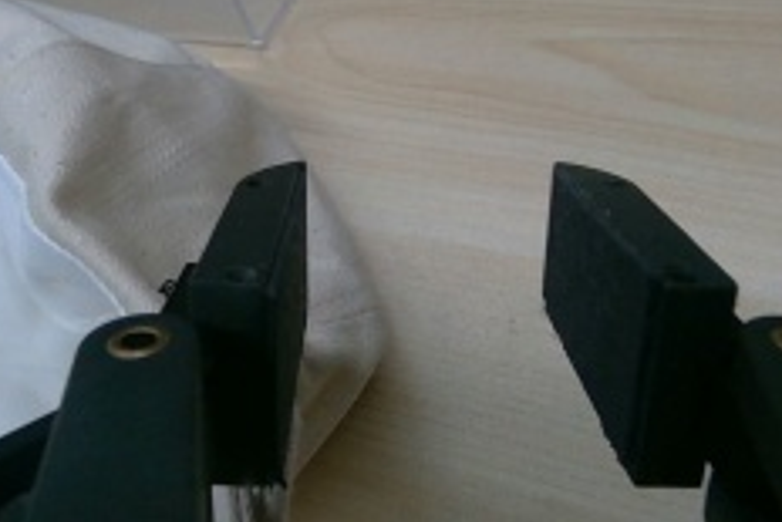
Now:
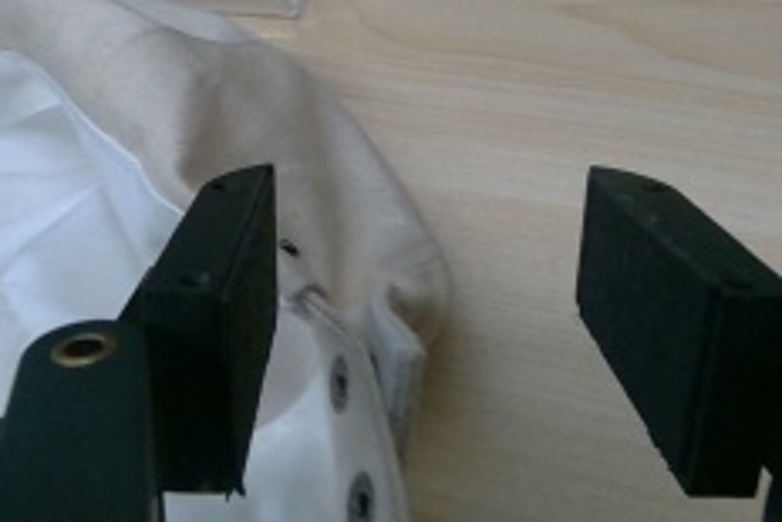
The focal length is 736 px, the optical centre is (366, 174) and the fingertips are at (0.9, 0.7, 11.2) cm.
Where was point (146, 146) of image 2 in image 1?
[30, 167]
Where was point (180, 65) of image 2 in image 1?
[83, 81]
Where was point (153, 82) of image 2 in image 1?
[48, 97]
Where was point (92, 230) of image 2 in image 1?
out of view
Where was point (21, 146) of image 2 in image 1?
out of view
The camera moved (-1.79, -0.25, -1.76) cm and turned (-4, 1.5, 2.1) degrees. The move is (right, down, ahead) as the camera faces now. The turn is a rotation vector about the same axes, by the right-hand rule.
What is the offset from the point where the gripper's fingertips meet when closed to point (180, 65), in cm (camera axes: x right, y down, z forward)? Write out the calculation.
Same point in image 1: (83, 81)
Lens distortion: small
Corrected for the turn = (83, 81) rotated by (4, -1.5, -2.1) degrees = (53, 38)
Parallax in x = 53 − 180 = -127 px
Pixels from centre = 53 − 366 = -313 px
Depth = (focal length × move right − pixels from centre × move ahead) ÷ parallax = (736 × (-1.79) − (-313) × (-1.76)) ÷ (-127) = (-1317.44 − 550.88) ÷ (-127) = -1868.32 ÷ (-127) = 14.7 cm
Right of the camera = (x − centre x) × depth ÷ focal length = (180 − 366) × 14.7 ÷ 736 = -3.7 cm
Down from the camera = (y − centre y) × depth ÷ focal length = (65 − 174) × 14.7 ÷ 736 = -2.2 cm
Offset = (right, down, depth) − fingertips = (-3.7, -2.2, 14.7) − (0.9, 0.7, 11.2) = (-4.6, -2.9, 3.5) cm
Between the fingers? no
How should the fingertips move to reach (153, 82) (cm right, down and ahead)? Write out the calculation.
Same point in image 1: (48, 97)
Lens distortion: small
Corrected for the turn = (48, 97) rotated by (4, -1.5, -2.1) degrees = (18, 56)
Parallax in x = 18 − 153 = -135 px
Pixels from centre = 18 − 366 = -348 px
Depth = (focal length × move right − pixels from centre × move ahead) ÷ parallax = (736 × (-1.79) − (-348) × (-1.76)) ÷ (-135) = (-1317.44 − 612.48) ÷ (-135) = -1929.92 ÷ (-135) = 14.3 cm
Right of the camera = (x − centre x) × depth ÷ focal length = (153 − 366) × 14.3 ÷ 736 = -4.1 cm
Down from the camera = (y − centre y) × depth ÷ focal length = (82 − 174) × 14.3 ÷ 736 = -1.8 cm
Offset = (right, down, depth) − fingertips = (-4.1, -1.8, 14.3) − (0.9, 0.7, 11.2) = (-5.0, -2.5, 3.1) cm
Between the fingers? no
